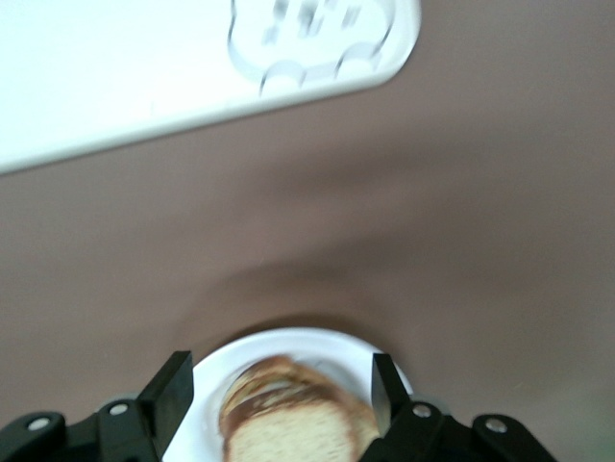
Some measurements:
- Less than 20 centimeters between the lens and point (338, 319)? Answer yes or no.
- No
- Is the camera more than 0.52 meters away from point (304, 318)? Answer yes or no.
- No
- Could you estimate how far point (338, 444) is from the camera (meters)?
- Approximately 0.290 meters
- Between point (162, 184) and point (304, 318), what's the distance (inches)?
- Approximately 6.3 inches
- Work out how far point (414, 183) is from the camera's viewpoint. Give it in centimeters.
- Approximately 30.1 centimeters
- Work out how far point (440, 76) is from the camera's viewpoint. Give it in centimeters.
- Approximately 27.9 centimeters
